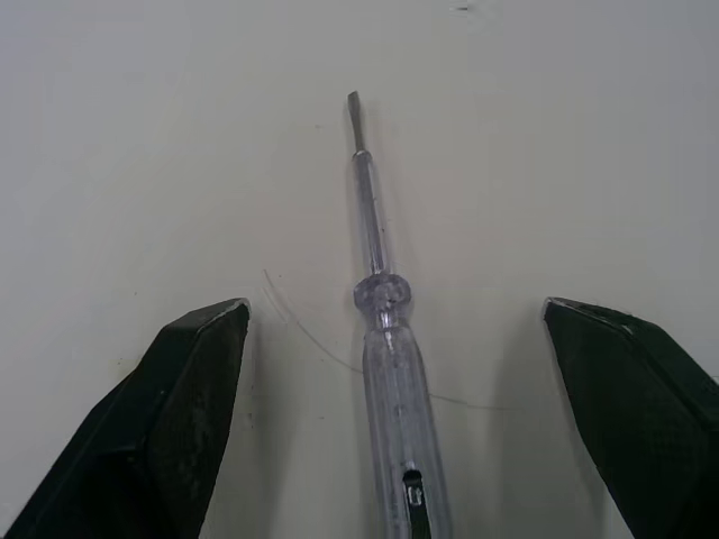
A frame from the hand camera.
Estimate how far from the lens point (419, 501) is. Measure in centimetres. 8.1
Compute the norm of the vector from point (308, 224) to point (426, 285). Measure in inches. 1.4
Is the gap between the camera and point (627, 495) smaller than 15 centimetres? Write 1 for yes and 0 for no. 1
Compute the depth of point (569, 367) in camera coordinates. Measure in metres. 0.091
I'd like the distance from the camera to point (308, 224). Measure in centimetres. 11.4
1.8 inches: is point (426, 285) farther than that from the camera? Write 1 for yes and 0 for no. 1
